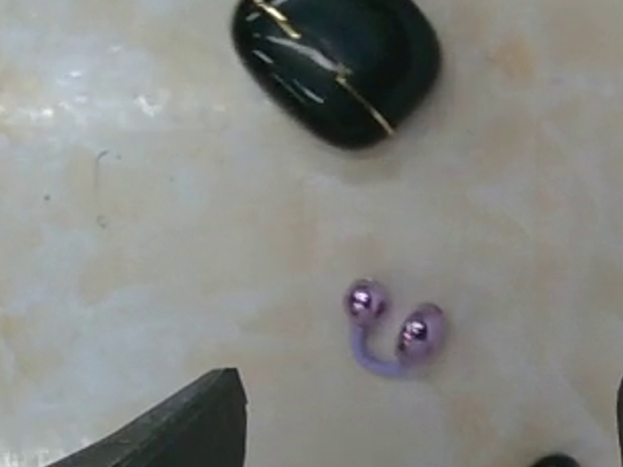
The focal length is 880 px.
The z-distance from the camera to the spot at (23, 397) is 257mm.
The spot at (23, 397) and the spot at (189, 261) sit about 59mm from each other.
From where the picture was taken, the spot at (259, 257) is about 254mm away.
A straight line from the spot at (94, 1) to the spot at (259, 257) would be 83mm long.
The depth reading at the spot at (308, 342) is 255mm.
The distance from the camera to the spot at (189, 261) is 255mm.
